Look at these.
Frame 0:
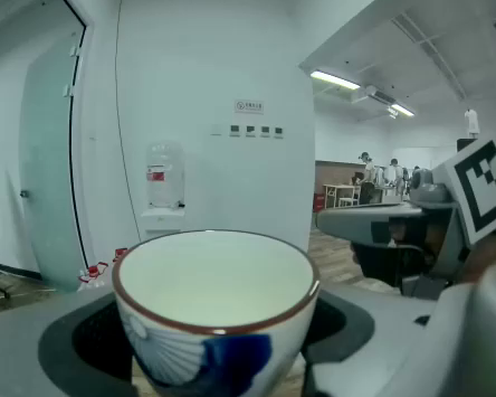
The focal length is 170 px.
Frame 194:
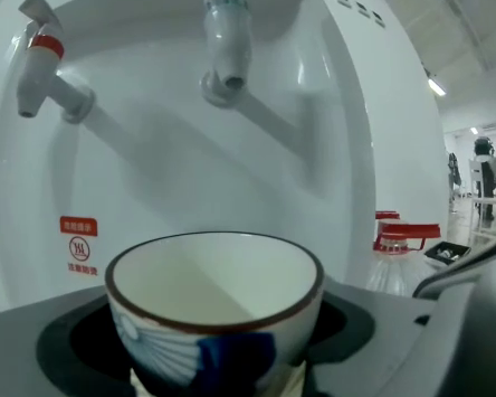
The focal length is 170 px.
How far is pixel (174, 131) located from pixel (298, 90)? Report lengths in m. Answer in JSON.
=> {"value_m": 0.08}
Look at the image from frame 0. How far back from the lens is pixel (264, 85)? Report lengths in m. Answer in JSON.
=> {"value_m": 1.35}
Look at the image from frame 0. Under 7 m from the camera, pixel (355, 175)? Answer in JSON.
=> {"value": true}
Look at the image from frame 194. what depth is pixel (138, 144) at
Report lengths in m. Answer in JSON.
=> {"value_m": 0.08}
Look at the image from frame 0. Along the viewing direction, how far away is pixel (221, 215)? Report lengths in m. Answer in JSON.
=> {"value_m": 1.40}
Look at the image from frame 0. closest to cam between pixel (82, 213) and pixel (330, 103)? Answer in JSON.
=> {"value": "pixel (82, 213)"}
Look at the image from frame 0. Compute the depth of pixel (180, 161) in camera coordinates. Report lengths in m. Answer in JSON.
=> {"value_m": 1.06}
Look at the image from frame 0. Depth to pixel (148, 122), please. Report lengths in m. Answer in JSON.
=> {"value_m": 1.08}
